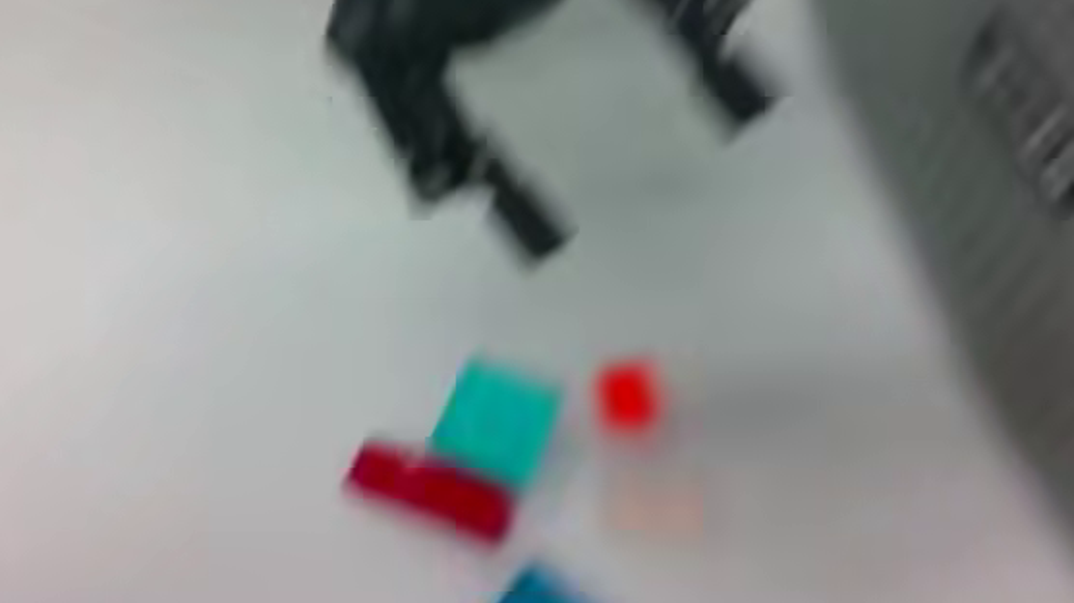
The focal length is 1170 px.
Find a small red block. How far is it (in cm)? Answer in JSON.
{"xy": [441, 489], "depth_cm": 34.9}
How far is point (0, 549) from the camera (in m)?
0.354
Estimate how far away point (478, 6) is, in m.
0.288
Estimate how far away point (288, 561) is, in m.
0.348
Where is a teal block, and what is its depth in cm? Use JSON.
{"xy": [501, 412], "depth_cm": 36.3}
